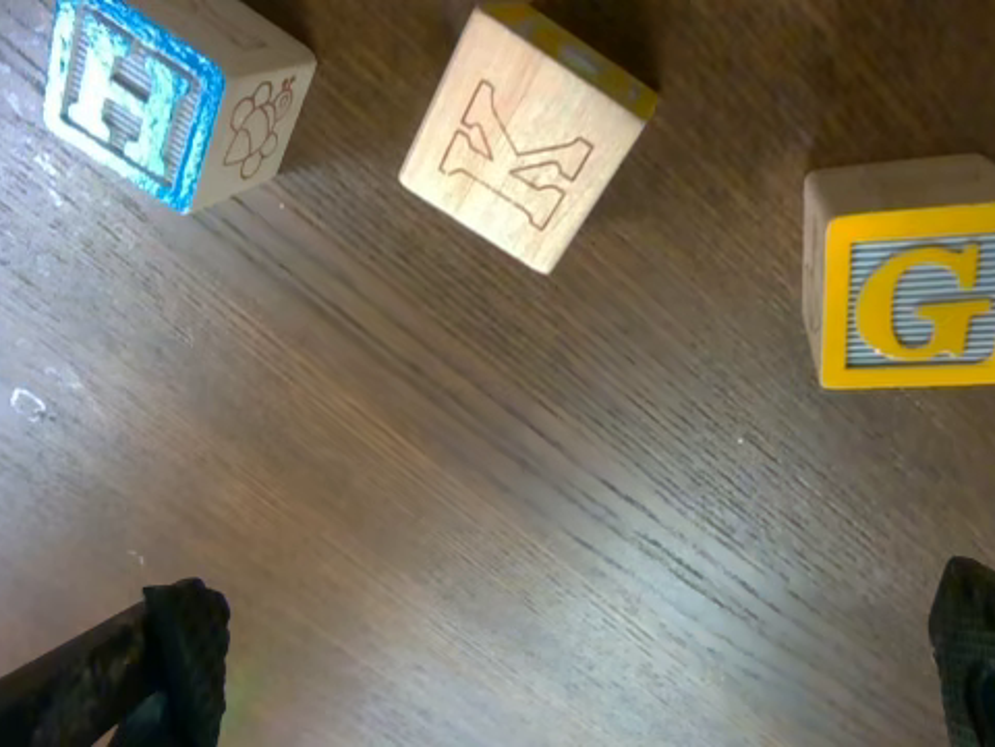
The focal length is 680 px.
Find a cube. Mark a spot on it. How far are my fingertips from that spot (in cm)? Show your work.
Where the fingertips would meet: pixel (552, 613), depth ≈ 9.5 cm
Cube: pixel (927, 229), depth ≈ 10.0 cm
Ahead = object depth - fingertip depth = 10.0 - 9.5 = 0.5 cm
Right of the fingertips ≈ 5.6 cm
Down from the fingertips ≈ -5.6 cm
Total distance = √(ahead² + right² + down²) = √(0.5² + 5.6² + (-5.6)²) = 7.9 cm
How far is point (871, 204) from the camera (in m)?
0.10
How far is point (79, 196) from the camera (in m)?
0.16
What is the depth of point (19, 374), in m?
0.20
